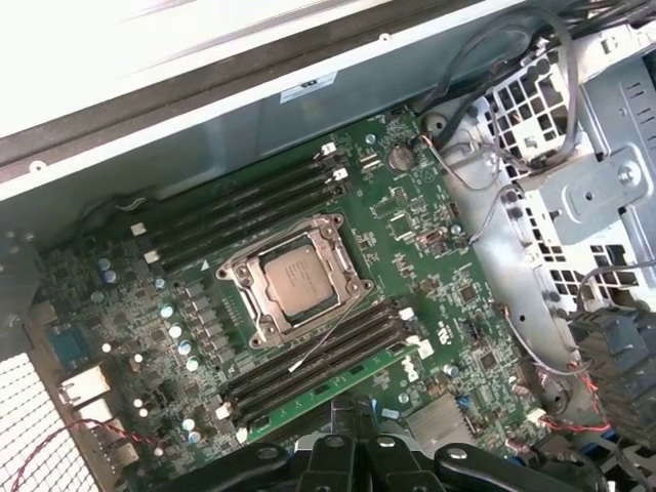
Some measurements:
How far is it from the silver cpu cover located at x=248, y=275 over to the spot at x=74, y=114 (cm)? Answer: about 16.7 cm
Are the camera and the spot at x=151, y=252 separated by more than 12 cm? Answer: yes
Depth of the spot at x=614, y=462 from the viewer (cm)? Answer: about 32.5 cm
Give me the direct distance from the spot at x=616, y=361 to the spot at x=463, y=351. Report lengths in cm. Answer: about 10.3 cm
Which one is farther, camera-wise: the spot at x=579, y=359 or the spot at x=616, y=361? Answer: the spot at x=579, y=359
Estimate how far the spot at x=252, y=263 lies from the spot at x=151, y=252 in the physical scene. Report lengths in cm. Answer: about 6.7 cm
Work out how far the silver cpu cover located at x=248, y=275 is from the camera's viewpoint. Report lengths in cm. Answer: about 29.0 cm
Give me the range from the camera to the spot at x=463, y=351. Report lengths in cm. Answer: about 33.0 cm
